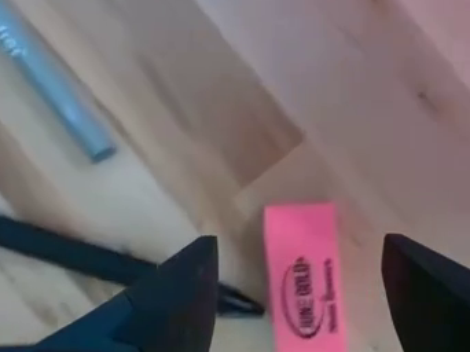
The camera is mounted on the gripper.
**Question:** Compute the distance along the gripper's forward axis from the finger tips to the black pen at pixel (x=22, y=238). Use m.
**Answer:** 0.027 metres

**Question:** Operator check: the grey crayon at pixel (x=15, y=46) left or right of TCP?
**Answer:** left

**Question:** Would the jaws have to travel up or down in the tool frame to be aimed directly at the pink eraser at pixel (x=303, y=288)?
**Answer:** down

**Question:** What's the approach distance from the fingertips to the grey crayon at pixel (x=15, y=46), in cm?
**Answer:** 4.0 centimetres

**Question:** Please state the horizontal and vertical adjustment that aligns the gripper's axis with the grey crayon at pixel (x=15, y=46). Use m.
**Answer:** 0.084 metres left, 0.046 metres up

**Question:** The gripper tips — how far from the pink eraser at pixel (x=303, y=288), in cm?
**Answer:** 2.8 centimetres

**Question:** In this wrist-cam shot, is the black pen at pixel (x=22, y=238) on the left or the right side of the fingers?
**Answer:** left

